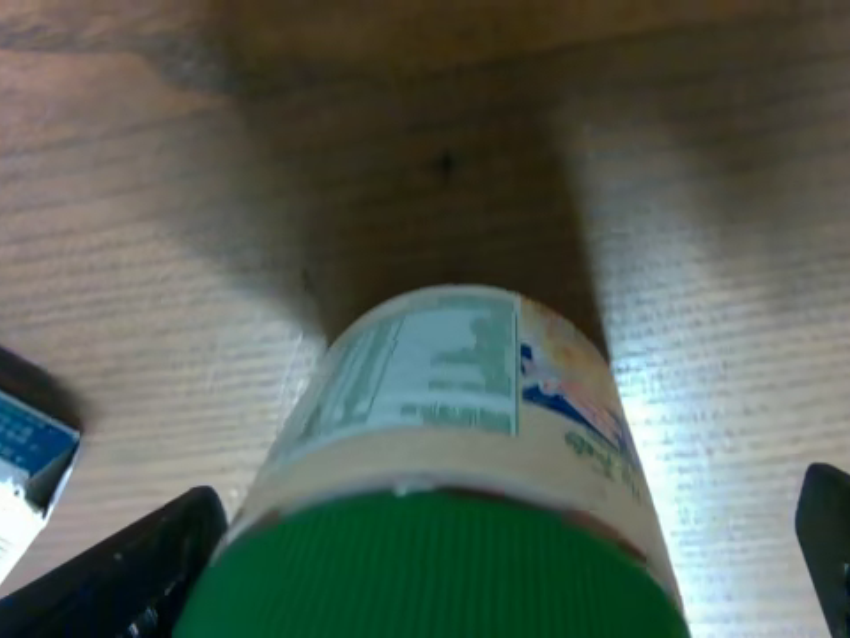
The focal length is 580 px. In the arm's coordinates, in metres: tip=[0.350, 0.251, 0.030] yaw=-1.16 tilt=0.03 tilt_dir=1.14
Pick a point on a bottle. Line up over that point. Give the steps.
Bottle: at (454, 445)
Going straight down, the gripper lands at: (504, 399)
Gap right in the picture ~ -0.005 m
Gap up in the picture ~ 0.027 m, ignoring height (the point only appears below the landing spot because of the viewpoint)
Picture right, in the arm's axes = (cos(yaw), sin(yaw)) = (cos(-1.16), sin(-1.16)) = (0.399, -0.917)
Picture up, in the arm's axes = (-sin(yaw), cos(yaw)) = (0.917, 0.399)
Move = gap right * picture right + gap up * picture up = -0.005 * (0.399, -0.917) + 0.027 * (0.917, 0.399) = (0.023, 0.015) m
Goal = tip + move = (0.350, 0.251) + (0.023, 0.015) = (0.373, 0.266) m
Length of the move = sqrt(0.023**2 + 0.015**2) = 0.027 m
Lined up to begin with (within 0.02 m)? 0.027 >= 0.02, so no
